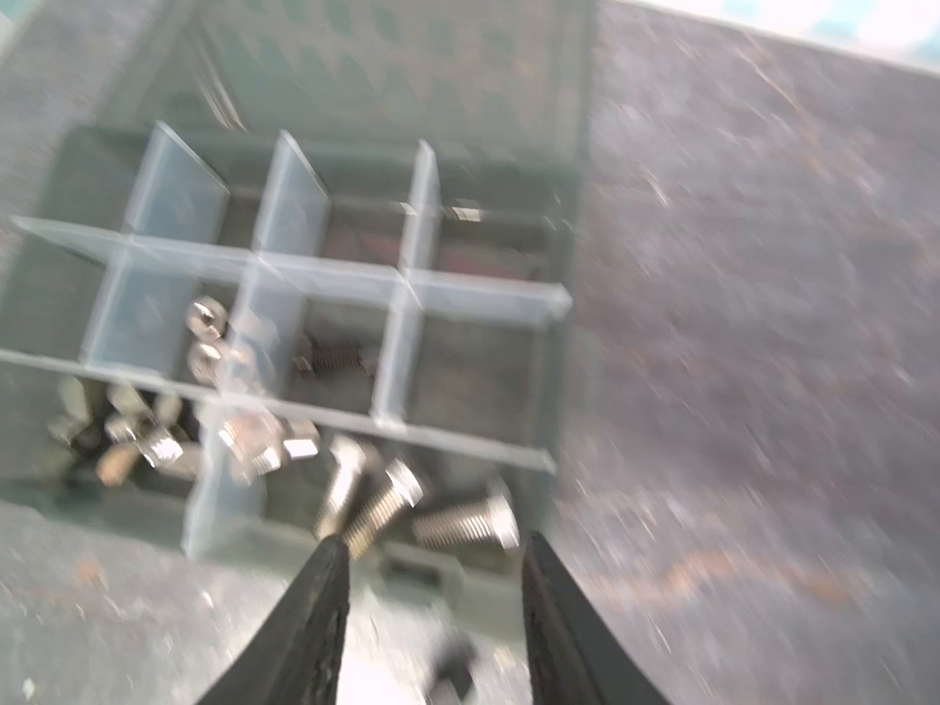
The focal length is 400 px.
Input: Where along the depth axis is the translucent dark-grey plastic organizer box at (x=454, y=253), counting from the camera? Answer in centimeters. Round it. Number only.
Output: 24
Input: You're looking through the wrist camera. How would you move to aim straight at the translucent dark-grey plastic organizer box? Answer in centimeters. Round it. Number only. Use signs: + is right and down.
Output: (1, -2)
